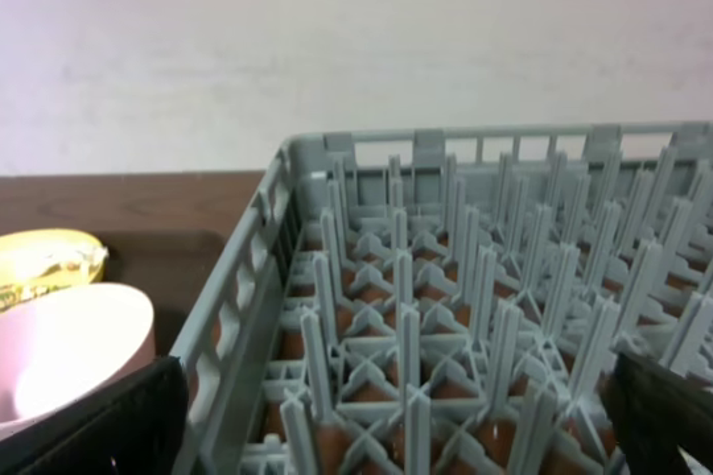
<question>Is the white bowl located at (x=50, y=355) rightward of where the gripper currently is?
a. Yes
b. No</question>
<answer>b</answer>
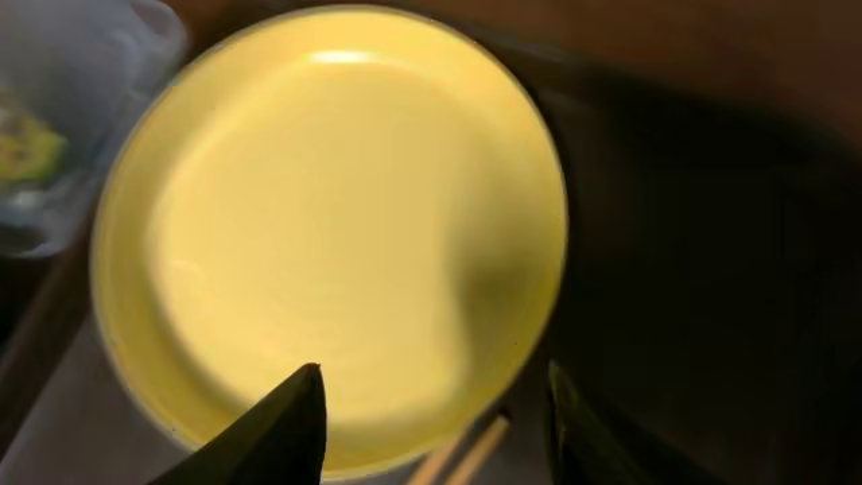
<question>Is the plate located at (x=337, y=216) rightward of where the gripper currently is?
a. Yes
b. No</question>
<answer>b</answer>
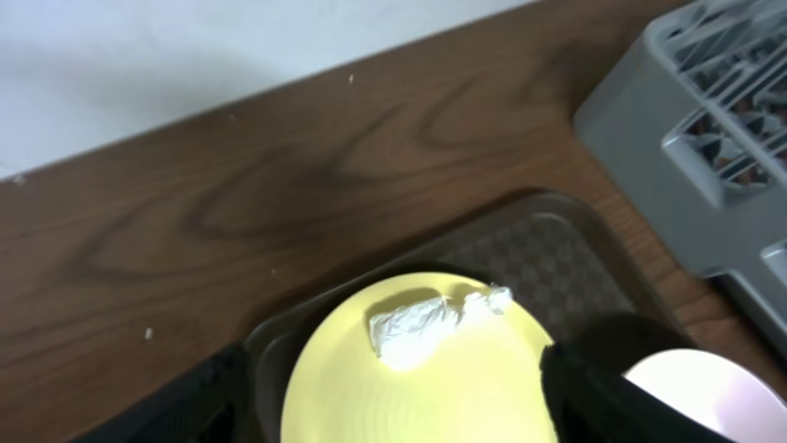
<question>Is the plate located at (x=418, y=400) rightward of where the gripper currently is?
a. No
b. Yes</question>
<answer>b</answer>
